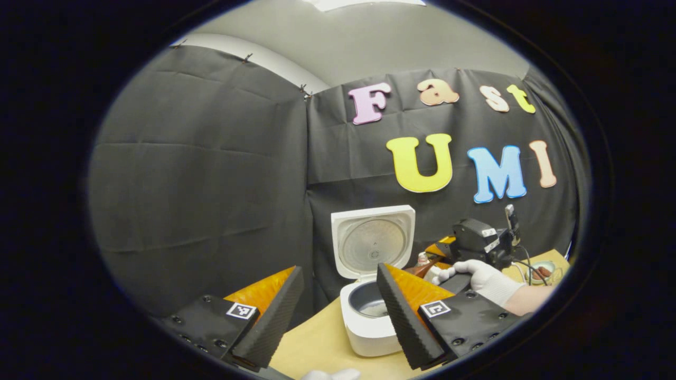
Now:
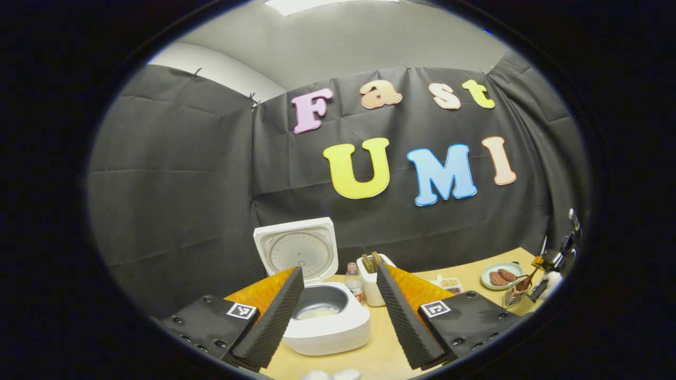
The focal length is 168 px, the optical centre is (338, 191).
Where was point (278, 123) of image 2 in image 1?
[335, 114]
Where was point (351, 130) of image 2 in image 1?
[413, 124]
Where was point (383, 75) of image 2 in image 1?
[437, 74]
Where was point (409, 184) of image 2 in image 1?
[468, 181]
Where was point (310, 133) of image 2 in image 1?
[370, 125]
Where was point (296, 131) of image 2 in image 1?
[355, 122]
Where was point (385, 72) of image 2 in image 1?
[437, 72]
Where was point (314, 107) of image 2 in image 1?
[373, 100]
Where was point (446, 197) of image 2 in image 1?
[500, 196]
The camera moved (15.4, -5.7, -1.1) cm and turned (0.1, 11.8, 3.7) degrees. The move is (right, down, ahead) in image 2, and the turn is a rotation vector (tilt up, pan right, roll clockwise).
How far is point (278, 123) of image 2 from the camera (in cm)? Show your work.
Match in image 1: (335, 114)
Lens distortion: too large to triangulate
Estimated depth ≈ 105.5 cm
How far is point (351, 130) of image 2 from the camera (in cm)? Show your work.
Match in image 1: (413, 124)
Lens distortion: too large to triangulate
Estimated depth ≈ 91.0 cm
